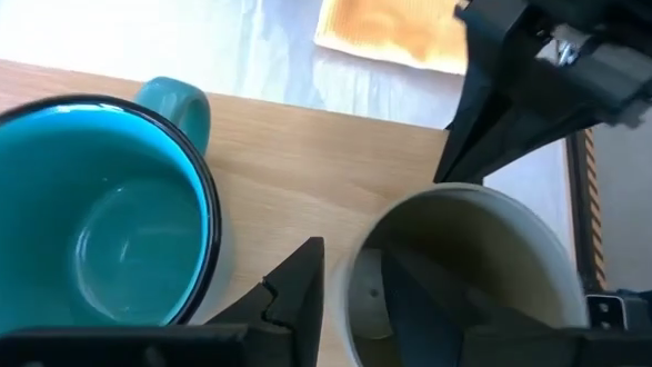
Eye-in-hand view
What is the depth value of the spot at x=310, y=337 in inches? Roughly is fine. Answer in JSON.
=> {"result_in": 3}
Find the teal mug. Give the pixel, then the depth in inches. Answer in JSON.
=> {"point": [86, 227], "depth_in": 8}
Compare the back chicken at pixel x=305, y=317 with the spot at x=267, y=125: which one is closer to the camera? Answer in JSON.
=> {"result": null}
